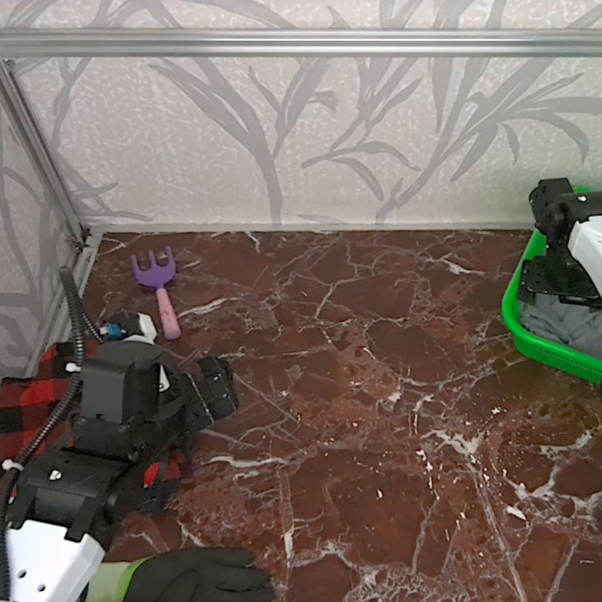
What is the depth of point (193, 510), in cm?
90.1
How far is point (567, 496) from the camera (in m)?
0.91
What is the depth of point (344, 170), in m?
1.19
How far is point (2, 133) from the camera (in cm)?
104.5
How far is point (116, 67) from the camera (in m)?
1.02
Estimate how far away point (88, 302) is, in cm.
114.6
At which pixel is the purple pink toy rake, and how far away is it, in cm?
(157, 273), 117.0 cm
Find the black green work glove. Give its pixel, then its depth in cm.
(133, 600), 81.6 cm
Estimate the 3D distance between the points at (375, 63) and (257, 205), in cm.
37.4
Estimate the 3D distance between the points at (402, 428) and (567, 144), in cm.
58.9
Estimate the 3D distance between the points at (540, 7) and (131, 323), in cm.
74.2
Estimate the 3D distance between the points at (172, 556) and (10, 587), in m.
0.42
